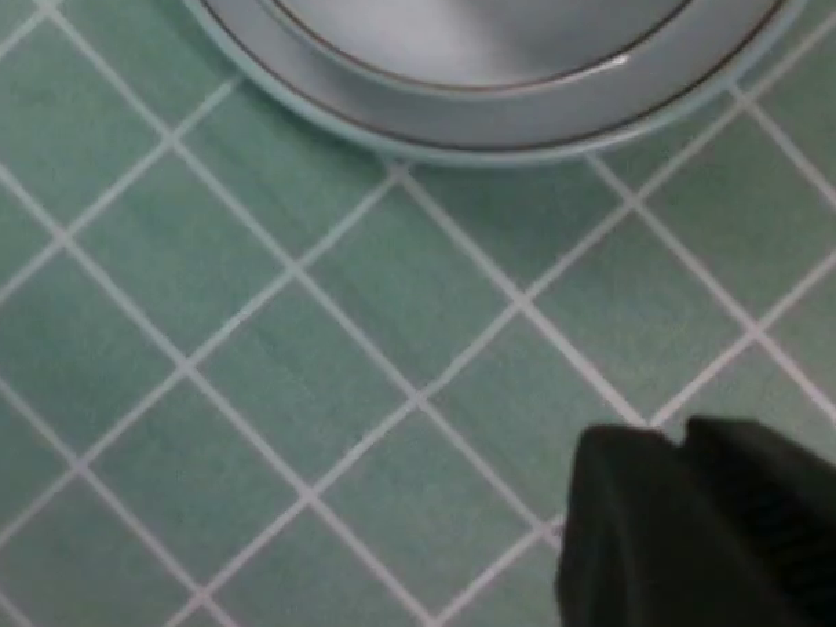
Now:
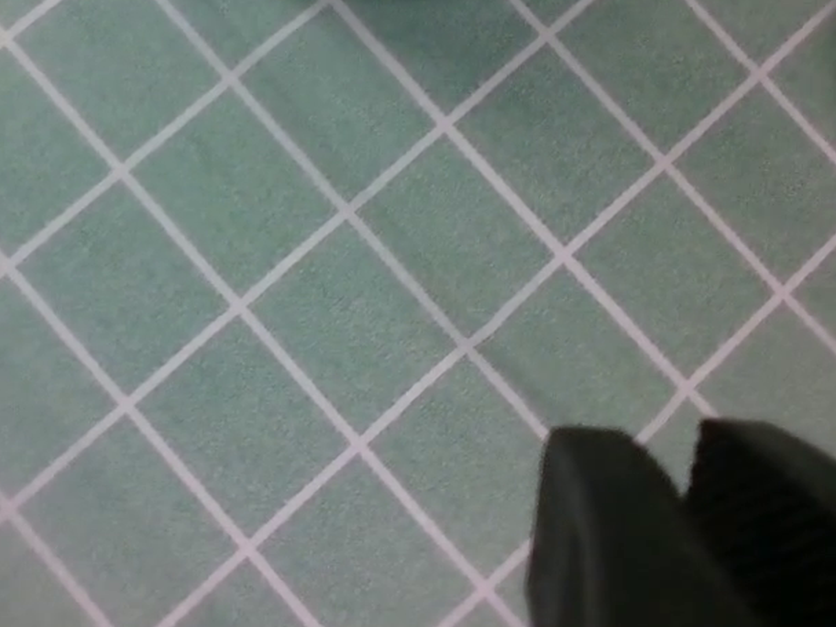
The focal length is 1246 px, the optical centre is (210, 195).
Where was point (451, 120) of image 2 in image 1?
[528, 297]
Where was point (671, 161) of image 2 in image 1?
[763, 329]
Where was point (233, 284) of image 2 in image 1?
[303, 474]
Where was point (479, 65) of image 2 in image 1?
[558, 236]
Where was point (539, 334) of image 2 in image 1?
hidden
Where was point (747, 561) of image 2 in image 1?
on the gripper
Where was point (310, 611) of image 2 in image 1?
out of view
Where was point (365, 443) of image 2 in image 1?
out of view
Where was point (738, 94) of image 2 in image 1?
out of view
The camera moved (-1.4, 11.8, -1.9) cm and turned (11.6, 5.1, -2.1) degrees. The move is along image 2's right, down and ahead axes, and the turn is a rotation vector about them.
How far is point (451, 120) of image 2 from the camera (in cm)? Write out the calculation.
Same point in image 1: (528, 297)
Lens distortion: small
Corrected for the turn = (528, 297) rotated by (-11.6, -5.1, 2.1) degrees = (413, 565)
Shift in y = 565 - 120 = 445 px
Pixels from centre = 565 - 195 = 370 px
Depth = (focal length * move down - pixels from centre * move ahead) / shift = (1246 * 11.8 - 370 * (-1.9)) / 445 = (14702.8 - (-703)) / 445 = 15405.8 / 445 = 34.6 cm
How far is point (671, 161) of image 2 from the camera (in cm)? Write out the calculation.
Same point in image 1: (763, 329)
Lens distortion: small
Corrected for the turn = (763, 329) rotated by (-11.6, -5.1, 2.1) degrees = (646, 603)
Shift in y = 603 - 161 = 442 px
Pixels from centre = 603 - 195 = 408 px
Depth = (focal length * move down - pixels from centre * move ahead) / shift = (1246 * 11.8 - 408 * (-1.9)) / 442 = (14702.8 - (-775.2)) / 442 = 15478 / 442 = 35.0 cm
